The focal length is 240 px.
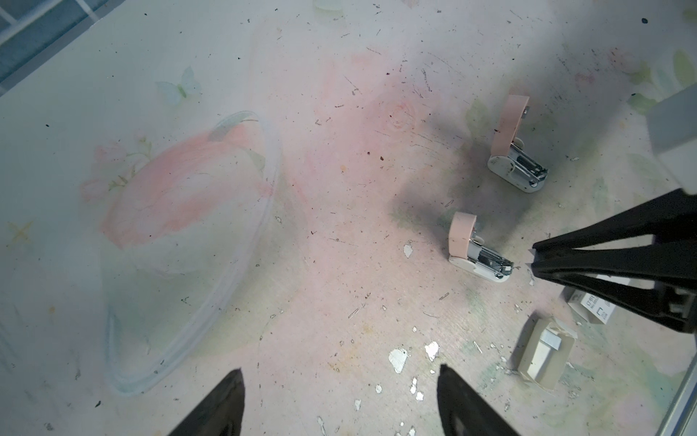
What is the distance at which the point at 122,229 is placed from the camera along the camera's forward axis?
0.234 m

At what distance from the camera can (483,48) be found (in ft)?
0.983

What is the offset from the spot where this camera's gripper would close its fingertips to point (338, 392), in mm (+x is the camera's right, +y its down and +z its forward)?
(0, 85, 136)

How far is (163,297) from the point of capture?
0.229 m

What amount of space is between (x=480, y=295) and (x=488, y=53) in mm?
273

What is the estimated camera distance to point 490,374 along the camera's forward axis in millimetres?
245

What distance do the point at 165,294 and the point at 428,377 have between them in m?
0.261

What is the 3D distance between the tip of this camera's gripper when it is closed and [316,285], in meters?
0.149

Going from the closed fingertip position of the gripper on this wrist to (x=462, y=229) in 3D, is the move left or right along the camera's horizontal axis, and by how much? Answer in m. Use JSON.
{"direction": "right", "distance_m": 0.107}

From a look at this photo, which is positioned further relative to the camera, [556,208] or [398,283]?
[556,208]

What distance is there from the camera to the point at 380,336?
0.240 meters

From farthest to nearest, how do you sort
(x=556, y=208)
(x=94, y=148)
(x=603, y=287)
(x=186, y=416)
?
(x=556, y=208) → (x=94, y=148) → (x=186, y=416) → (x=603, y=287)

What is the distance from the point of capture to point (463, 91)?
289mm

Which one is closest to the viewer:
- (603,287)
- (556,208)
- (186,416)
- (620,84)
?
(603,287)

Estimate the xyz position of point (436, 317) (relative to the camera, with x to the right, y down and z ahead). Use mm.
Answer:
(98, 76, 248)

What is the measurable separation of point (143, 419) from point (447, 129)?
40.0 centimetres

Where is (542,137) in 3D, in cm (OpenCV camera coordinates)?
(24.0, -11.0, 28.9)

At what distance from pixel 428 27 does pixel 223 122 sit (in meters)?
0.264

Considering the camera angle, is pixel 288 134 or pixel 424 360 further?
pixel 288 134

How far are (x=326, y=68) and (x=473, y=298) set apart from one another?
0.285 meters

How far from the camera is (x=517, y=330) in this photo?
25.3 centimetres

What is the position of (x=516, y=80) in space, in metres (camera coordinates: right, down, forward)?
(0.215, -0.178, 0.298)

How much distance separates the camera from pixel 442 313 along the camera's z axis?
0.249 meters

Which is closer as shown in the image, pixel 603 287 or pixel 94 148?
pixel 603 287

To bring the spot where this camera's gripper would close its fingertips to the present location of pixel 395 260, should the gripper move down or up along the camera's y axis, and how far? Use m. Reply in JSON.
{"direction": "up", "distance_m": 0.028}

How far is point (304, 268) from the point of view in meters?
0.243

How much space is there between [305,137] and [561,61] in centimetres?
33.5
